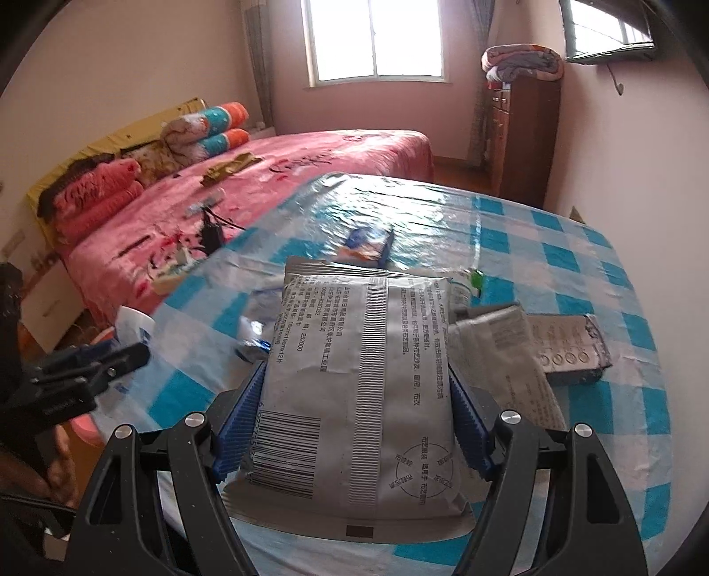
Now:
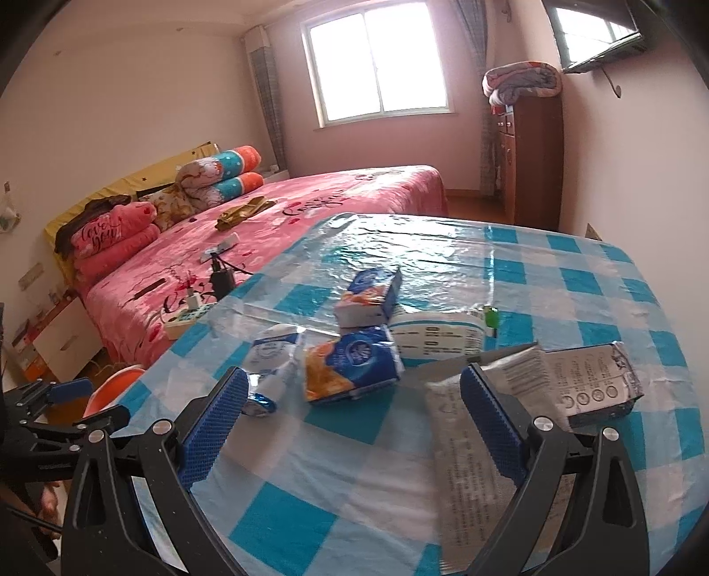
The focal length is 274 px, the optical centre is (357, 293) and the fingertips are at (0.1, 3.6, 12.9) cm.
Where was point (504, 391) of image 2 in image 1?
[489, 343]
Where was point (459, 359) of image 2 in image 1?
[449, 311]
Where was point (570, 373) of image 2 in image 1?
[546, 335]
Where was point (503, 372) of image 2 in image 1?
[488, 326]
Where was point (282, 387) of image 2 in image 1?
[284, 333]
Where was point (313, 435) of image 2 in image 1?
[314, 378]
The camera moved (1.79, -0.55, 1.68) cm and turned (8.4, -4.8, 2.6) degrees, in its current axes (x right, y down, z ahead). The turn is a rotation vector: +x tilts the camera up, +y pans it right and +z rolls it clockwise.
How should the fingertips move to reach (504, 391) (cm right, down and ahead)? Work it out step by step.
Match in image 1: (489, 343)
Lens distortion: too large to triangulate
Depth by eye ≈ 13.6 cm
Right of the camera ≈ 8.7 cm
Down from the camera ≈ 5.7 cm
From the fingertips = (right, down, depth) − fingertips = (8.7, 5.7, 13.6) − (0.1, 3.6, 12.9) = (8.6, 2.1, 0.7) cm
Would the fingertips close on that exact spot? no
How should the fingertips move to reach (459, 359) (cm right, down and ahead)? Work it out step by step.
Match in image 1: (449, 311)
Lens distortion: too large to triangulate
Depth by eye ≈ 17.4 cm
Right of the camera ≈ 7.0 cm
Down from the camera ≈ 4.5 cm
From the fingertips = (right, down, depth) − fingertips = (7.0, 4.5, 17.4) − (0.1, 3.6, 12.9) = (6.9, 0.9, 4.5) cm
Would the fingertips close on that exact spot? no
